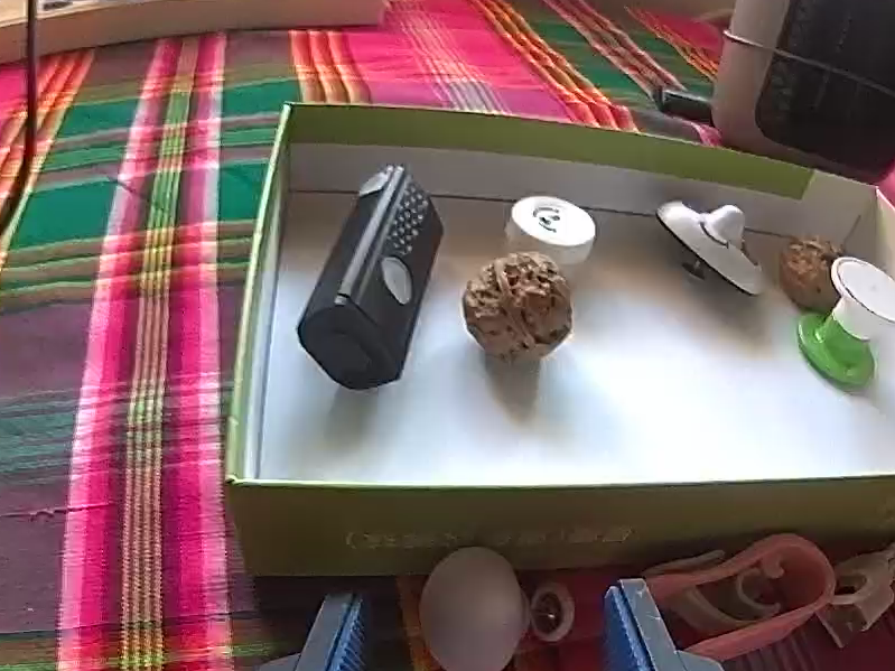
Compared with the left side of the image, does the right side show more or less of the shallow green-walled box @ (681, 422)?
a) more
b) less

a

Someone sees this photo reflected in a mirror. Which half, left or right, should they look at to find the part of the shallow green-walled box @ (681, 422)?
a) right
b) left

b

